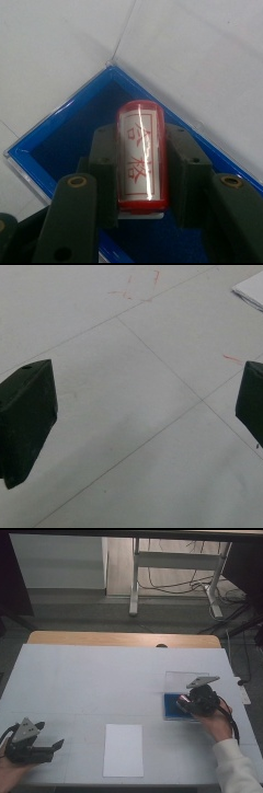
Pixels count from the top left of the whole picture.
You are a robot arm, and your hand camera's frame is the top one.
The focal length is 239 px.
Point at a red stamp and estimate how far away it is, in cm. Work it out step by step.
Position in the image: (141, 157)
Edges: (139, 100), (143, 214)
Size in pixels = sqrt((143 - 139)**2 + (214 - 100)**2) = 114 px
Actual size ~ 4.5 cm
Distance = focal length * actual size / size in pixels = 239 * 4.5 / 114 = 9.4 cm
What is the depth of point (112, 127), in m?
0.108
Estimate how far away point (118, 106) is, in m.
0.143
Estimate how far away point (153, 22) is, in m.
0.188
